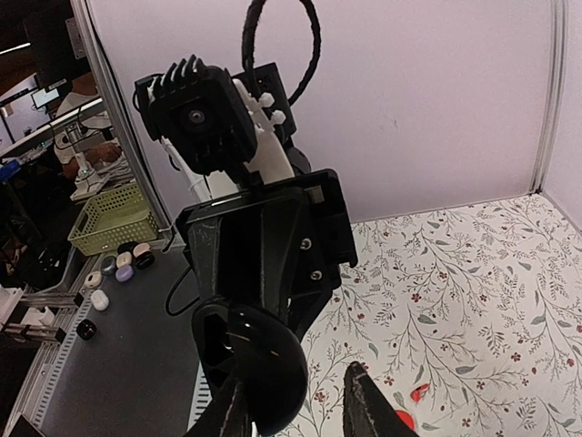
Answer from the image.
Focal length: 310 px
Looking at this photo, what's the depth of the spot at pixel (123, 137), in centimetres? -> 60.6
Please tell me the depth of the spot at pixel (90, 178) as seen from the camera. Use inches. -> 43.6
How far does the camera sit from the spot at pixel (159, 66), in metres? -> 0.539
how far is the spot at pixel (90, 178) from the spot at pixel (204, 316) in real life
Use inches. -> 51.7
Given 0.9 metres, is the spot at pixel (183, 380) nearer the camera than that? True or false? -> True.
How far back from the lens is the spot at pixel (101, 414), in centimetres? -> 39.5
